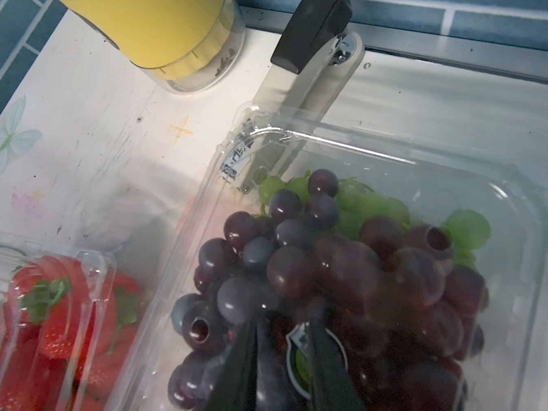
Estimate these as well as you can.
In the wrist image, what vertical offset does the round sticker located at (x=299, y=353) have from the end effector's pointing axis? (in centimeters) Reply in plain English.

The gripper's vertical error to the round sticker located at (x=299, y=353), expressed in its own frame, is 0.6 cm down.

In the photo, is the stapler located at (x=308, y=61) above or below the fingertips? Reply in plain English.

The stapler located at (x=308, y=61) appears above the fingertips in the photo.

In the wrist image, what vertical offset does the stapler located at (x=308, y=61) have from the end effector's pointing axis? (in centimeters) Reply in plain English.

The gripper's vertical error to the stapler located at (x=308, y=61), expressed in its own frame, is 6.9 cm up.

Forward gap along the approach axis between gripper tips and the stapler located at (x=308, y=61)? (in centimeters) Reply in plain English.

The approach-axis offset between the TCP and the stapler located at (x=308, y=61) is 13.2 cm.

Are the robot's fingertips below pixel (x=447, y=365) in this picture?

No.

